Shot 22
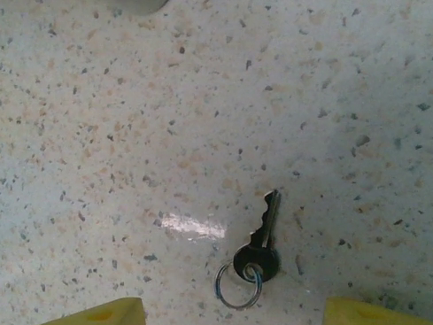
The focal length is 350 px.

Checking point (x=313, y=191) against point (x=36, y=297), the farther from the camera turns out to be point (x=36, y=297).
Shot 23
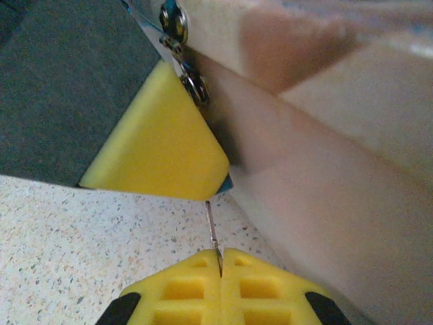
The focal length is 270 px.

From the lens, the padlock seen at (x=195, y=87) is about 91 mm away.
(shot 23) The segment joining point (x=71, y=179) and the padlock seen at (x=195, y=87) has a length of 50 mm.
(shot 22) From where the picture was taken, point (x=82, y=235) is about 138 mm away.
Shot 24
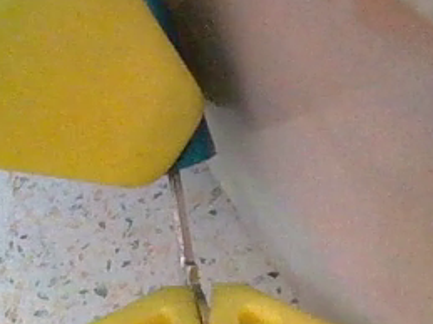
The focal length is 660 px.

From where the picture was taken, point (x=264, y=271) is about 172 mm away.
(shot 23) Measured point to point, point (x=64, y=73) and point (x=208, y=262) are 64 mm apart.
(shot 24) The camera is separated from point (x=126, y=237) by 192 mm.
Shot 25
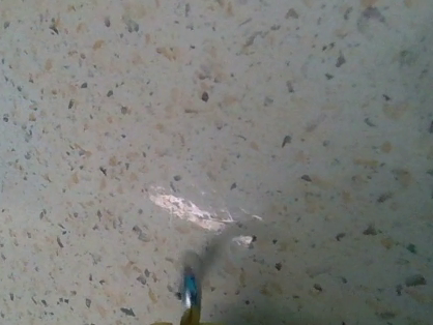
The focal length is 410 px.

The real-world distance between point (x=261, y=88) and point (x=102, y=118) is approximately 48 mm.
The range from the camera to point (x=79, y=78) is 116 mm.
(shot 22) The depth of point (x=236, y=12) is 99 mm.
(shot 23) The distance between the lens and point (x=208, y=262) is 82 mm.
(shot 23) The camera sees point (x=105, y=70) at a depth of 62 mm.
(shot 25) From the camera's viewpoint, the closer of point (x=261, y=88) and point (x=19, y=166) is point (x=261, y=88).
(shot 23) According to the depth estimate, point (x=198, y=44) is 72 mm from the camera.
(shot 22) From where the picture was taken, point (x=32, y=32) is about 133 mm away.
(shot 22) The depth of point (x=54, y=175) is 140 mm.
